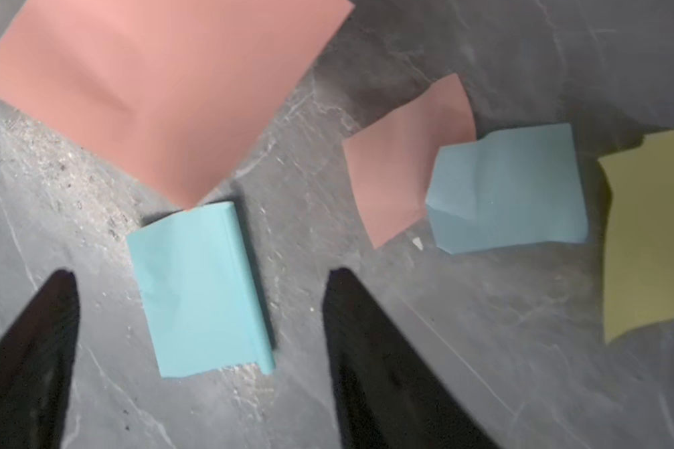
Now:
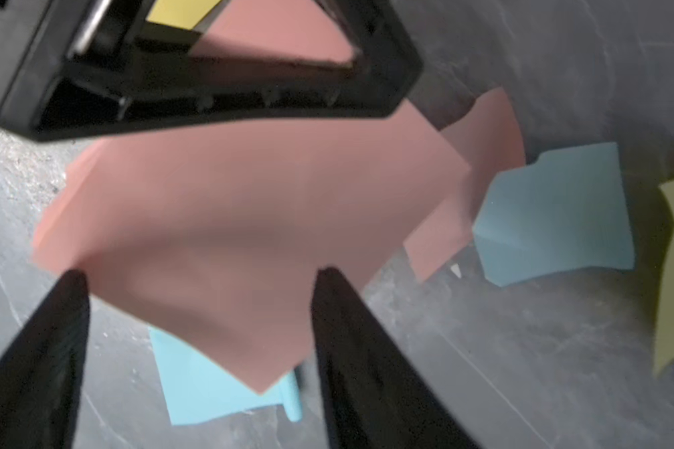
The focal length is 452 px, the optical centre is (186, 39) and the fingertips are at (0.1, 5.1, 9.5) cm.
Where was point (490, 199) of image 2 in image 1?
[437, 171]
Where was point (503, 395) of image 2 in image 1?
[466, 362]
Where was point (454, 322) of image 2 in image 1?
[417, 292]
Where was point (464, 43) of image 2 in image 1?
[419, 34]
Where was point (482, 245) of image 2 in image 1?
[433, 215]
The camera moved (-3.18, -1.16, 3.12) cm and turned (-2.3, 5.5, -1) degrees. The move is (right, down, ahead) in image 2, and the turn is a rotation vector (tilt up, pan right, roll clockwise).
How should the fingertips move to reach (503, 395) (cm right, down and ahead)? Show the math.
In image 1: (466, 362)
Lens distortion: small
Without the rotation = (466, 362) rotated by (2.3, -5.5, 1) degrees = (398, 324)
Parallax in x = 398 - 503 = -105 px
Pixels from centre = 398 - 186 = 212 px
Depth = (focal length × move right - pixels from centre × move ahead) / parallax = (452 × (-3.18) - 212 × 3.12) / (-105) = (-1437.36 - 661.44) / (-105) = -2098.8 / (-105) = 20.0 cm
Right of the camera ≈ 14.0 cm
Down from the camera ≈ 14.8 cm
From the fingertips = (right, down, depth) - fingertips = (14.0, 14.8, 20.0) - (0.1, 5.1, 9.5) = (13.9, 9.7, 10.5) cm
Would closing now pinch that exact spot? no
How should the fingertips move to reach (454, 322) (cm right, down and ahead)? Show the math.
In image 1: (417, 292)
Lens distortion: small
Without the rotation = (417, 292) rotated by (2.3, -5.5, 1) degrees = (357, 262)
Parallax in x = 357 - 454 = -97 px
Pixels from centre = 357 - 186 = 171 px
Depth = (focal length × move right - pixels from centre × move ahead) / parallax = (452 × (-3.18) - 171 × 3.12) / (-97) = (-1437.36 - 533.52) / (-97) = -1970.88 / (-97) = 20.3 cm
Right of the camera ≈ 12.0 cm
Down from the camera ≈ 12.0 cm
From the fingertips = (right, down, depth) - fingertips = (12.0, 12.0, 20.3) - (0.1, 5.1, 9.5) = (11.9, 6.9, 10.8) cm
Would closing now pinch that exact spot? no
